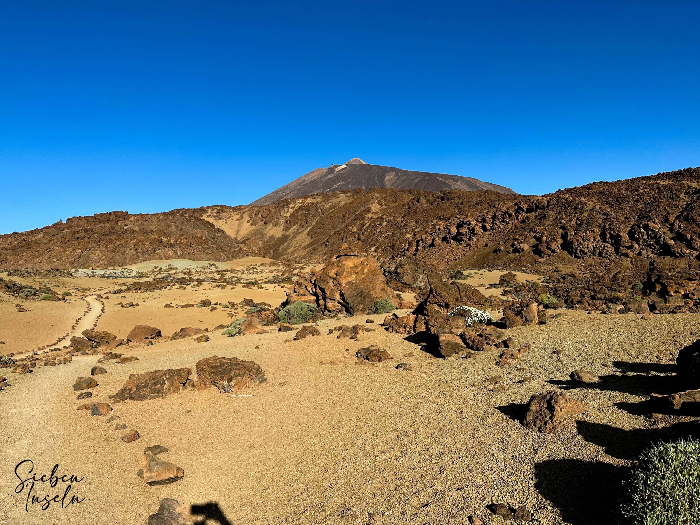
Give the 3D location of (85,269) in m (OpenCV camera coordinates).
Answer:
(-33.06, 0.91, 47.44)

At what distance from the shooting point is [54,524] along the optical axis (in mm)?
4801

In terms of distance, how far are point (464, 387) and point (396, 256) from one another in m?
38.7

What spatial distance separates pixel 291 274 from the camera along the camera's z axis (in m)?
41.7

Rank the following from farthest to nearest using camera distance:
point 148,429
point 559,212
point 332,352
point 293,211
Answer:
point 293,211 > point 559,212 > point 332,352 > point 148,429

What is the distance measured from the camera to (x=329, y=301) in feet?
60.1

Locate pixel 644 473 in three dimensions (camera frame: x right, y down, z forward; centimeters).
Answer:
(290, 208, 373)

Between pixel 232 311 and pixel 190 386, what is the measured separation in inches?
522

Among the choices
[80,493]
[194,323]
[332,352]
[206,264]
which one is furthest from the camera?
[206,264]

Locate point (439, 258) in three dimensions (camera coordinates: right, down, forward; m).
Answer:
(10.25, -0.49, 43.56)

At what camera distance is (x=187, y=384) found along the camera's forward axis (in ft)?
31.3

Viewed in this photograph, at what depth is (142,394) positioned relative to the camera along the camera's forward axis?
8.92 meters

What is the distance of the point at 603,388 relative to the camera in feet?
23.0

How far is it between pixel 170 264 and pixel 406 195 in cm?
3871

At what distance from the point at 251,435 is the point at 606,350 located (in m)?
8.08

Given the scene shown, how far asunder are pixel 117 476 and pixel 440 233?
43575mm

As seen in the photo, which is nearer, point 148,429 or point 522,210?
point 148,429

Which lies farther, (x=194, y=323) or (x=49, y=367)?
(x=194, y=323)

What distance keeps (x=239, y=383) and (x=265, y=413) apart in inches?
66.4

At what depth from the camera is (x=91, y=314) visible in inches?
886

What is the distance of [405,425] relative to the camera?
6727mm

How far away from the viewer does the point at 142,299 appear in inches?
1062
